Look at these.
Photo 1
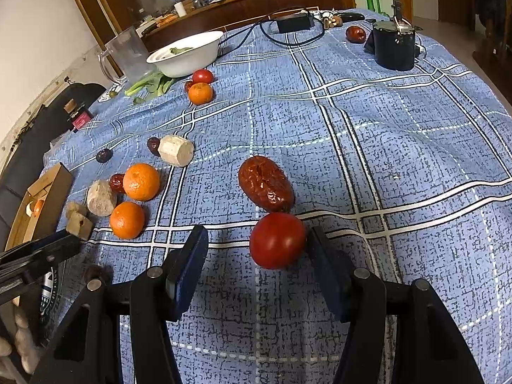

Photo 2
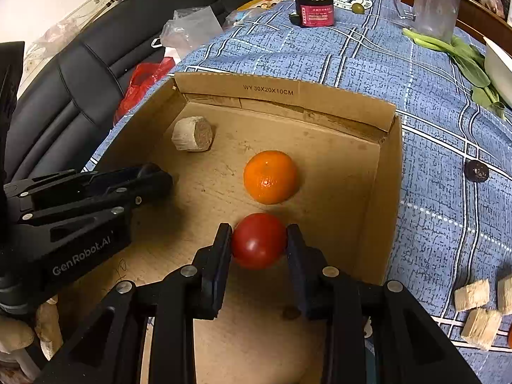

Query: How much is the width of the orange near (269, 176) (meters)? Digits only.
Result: 0.035
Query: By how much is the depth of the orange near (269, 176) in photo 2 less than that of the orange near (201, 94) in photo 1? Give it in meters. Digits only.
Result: 0.131
